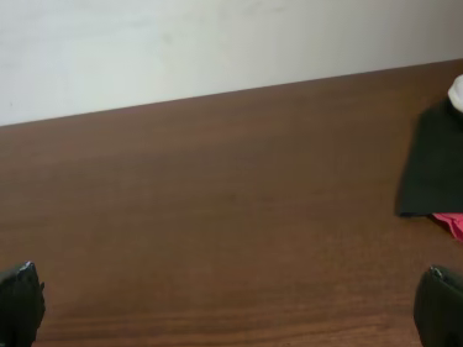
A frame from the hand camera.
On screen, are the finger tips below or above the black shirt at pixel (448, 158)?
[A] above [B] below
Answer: B
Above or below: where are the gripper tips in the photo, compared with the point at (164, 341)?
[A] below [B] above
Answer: B
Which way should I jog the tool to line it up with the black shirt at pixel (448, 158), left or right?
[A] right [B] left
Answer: A
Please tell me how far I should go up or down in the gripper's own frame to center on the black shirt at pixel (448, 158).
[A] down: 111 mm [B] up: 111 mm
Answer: A
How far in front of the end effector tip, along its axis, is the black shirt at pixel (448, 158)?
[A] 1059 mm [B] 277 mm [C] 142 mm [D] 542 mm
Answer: B
